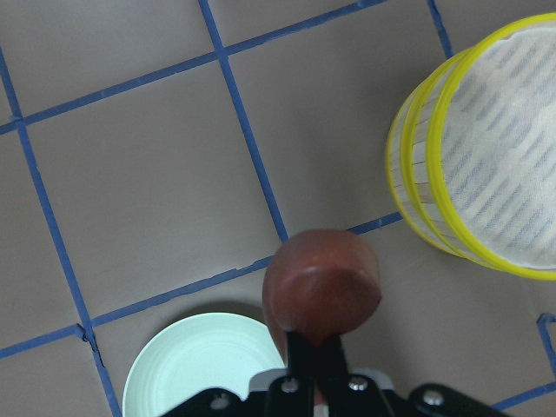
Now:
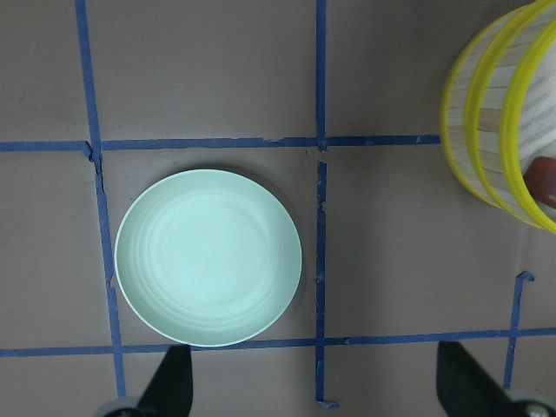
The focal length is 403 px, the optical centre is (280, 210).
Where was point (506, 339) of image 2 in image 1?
[555, 392]
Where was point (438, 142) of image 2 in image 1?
[400, 218]
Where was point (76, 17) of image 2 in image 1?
[46, 219]
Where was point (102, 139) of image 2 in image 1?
[92, 317]
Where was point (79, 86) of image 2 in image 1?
[60, 276]
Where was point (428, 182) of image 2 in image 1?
[406, 258]
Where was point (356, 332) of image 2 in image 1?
out of view
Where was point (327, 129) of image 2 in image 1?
[292, 240]
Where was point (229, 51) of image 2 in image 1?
[182, 203]
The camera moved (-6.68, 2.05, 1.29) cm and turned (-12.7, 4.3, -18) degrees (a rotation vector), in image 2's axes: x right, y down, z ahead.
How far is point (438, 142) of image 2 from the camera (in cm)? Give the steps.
Match in image 1: (400, 218)
Lens distortion: small
Without the rotation = (400, 218) rotated by (12.7, -4.3, 18) degrees = (375, 162)
Shift in x = 375 - 438 = -63 px
Pixels from centre = 375 - 280 = 95 px
Depth = (focal length × move right - pixels from centre × move ahead) / shift = (403 × (-6.68) - 95 × 1.29) / (-63) = (-2692.04 - 122.55) / (-63) = -2814.59 / (-63) = 44.7 cm
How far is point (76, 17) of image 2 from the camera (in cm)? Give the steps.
Match in image 1: (46, 219)
Lens distortion: small
Without the rotation = (46, 219) rotated by (12.7, -4.3, 18) degrees = (17, 43)
Shift in x = 17 - 76 = -59 px
Pixels from centre = 17 - 280 = -263 px
Depth = (focal length × move right - pixels from centre × move ahead) / shift = (403 × (-6.68) - (-263) × 1.29) / (-59) = (-2692.04 - (-339.27)) / (-59) = -2352.77 / (-59) = 39.9 cm
